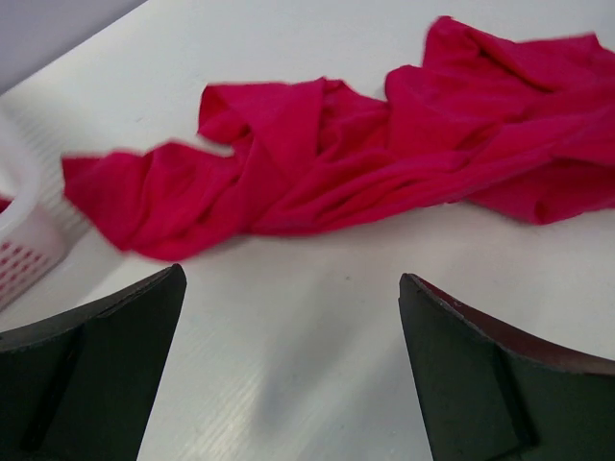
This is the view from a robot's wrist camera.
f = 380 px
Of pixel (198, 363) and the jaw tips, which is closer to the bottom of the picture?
pixel (198, 363)
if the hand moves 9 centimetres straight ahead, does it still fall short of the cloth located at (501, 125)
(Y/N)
Y
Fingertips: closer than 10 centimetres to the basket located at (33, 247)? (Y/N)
N
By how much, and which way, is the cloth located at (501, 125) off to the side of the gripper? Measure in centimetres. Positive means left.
-18.0
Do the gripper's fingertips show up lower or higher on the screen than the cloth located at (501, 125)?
lower
